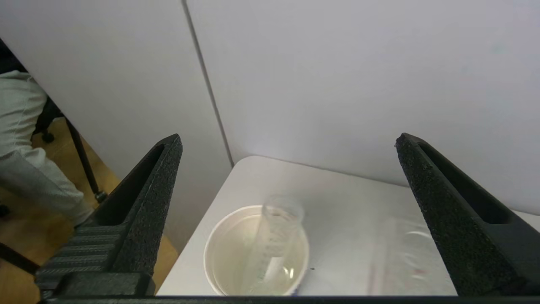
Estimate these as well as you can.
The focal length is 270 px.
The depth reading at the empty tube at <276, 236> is 23.1 centimeters.
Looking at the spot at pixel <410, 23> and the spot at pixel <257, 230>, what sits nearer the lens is the spot at pixel <410, 23>.
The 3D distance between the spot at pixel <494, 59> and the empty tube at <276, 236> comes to 22.4 centimeters.
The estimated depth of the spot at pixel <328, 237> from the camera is 30.7 centimeters.
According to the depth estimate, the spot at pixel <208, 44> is 30.2 centimeters from the camera.
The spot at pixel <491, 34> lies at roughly 20.1 centimeters from the camera.
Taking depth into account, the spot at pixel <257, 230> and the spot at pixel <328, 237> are 9.6 centimeters apart.
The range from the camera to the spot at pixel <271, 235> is 23.3 centimeters.
